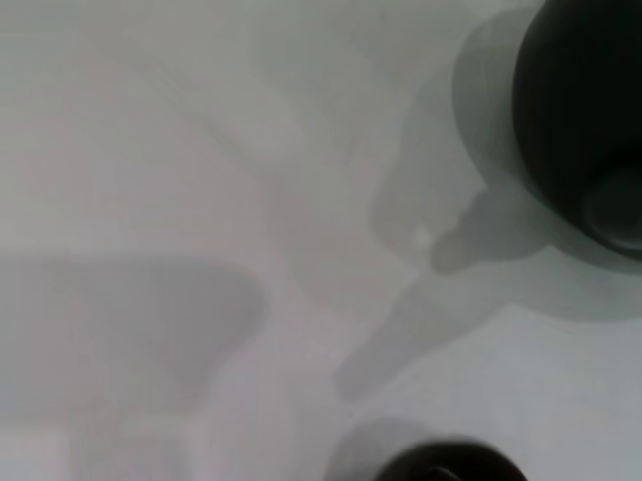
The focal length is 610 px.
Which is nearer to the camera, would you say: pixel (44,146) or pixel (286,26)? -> pixel (44,146)
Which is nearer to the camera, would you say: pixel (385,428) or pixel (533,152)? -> pixel (385,428)
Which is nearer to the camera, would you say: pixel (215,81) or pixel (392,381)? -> pixel (392,381)
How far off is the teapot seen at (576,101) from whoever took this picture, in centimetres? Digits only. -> 20.1
